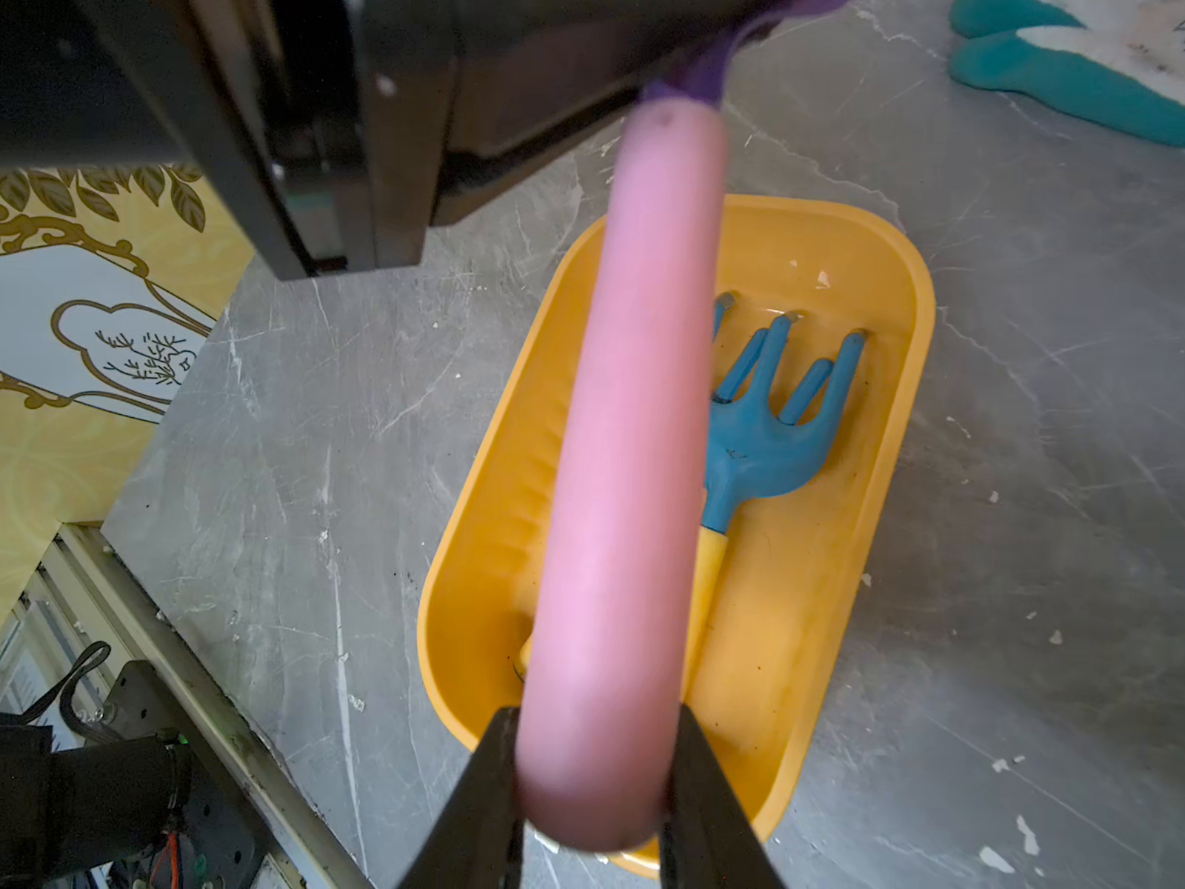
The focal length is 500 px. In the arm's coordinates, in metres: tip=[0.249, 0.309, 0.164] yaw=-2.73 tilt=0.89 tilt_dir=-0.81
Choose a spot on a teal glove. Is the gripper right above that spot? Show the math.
Teal glove: at (1168, 69)
Where the gripper would land: (718, 684)
Error right in the picture ≈ 0.217 m
Error up in the picture ≈ 0.239 m
Picture right, in the arm's axes = (cos(yaw), sin(yaw)) = (cos(-2.73), sin(-2.73)) = (-0.916, -0.400)
Picture up, in the arm's axes = (-sin(yaw), cos(yaw)) = (0.400, -0.916)
Move = error right × picture right + error up × picture up = 0.217 × (-0.916, -0.400) + 0.239 × (0.400, -0.916) = (-0.103, -0.306) m
Target = tip + move = (0.249, 0.309) + (-0.103, -0.306) = (0.146, 0.003) m
Distance to move = √((-0.103)² + (-0.306)²) = 0.323 m
Lined up (within 0.02 m)? 0.323 ≥ 0.02, so no
